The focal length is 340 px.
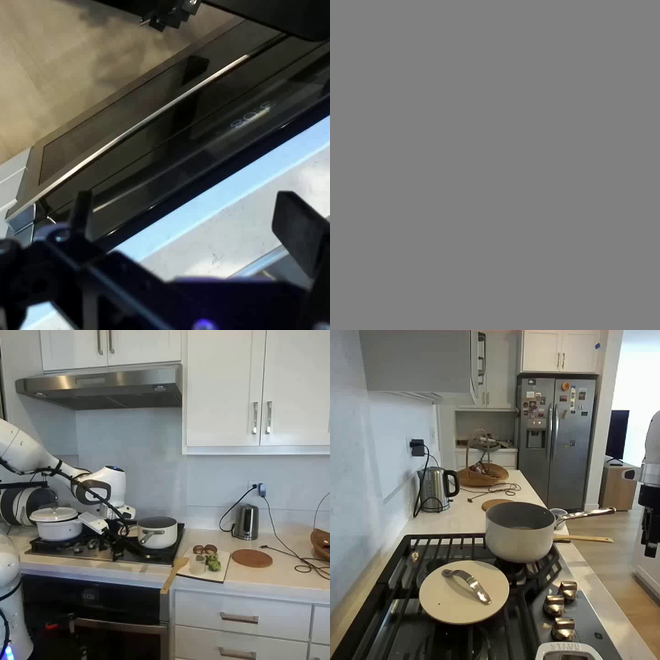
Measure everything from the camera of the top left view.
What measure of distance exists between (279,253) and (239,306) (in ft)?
0.852

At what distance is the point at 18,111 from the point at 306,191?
3.002 feet

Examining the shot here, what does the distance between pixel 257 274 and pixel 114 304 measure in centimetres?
27.0

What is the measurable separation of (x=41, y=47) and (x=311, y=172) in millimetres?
890

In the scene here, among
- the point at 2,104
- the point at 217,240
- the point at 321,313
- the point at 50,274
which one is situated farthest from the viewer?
the point at 2,104

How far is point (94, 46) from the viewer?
100.9 centimetres

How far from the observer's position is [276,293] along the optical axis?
3.76 inches

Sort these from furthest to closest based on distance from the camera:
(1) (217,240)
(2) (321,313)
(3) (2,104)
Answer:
(3) (2,104), (1) (217,240), (2) (321,313)

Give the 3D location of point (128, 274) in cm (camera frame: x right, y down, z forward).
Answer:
(-1.0, 2.9, 8.9)

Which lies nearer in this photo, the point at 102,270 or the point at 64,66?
the point at 102,270

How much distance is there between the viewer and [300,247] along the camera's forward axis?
14.5cm

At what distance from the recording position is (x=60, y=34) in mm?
970

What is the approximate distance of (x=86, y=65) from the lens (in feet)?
3.341

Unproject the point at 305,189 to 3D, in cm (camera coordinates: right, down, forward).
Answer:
(12.4, 2.2, 32.3)

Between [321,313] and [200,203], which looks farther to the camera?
[200,203]

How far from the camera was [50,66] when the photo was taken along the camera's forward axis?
989 mm

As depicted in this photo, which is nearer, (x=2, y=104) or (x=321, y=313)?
(x=321, y=313)

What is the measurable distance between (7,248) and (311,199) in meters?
0.290

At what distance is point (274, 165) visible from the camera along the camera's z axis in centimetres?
31.7

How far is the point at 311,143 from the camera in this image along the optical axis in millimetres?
320

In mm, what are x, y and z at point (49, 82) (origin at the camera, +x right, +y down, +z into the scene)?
(-356, -255, 1003)

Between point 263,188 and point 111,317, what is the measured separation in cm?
23.2

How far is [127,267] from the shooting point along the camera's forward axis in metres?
0.091
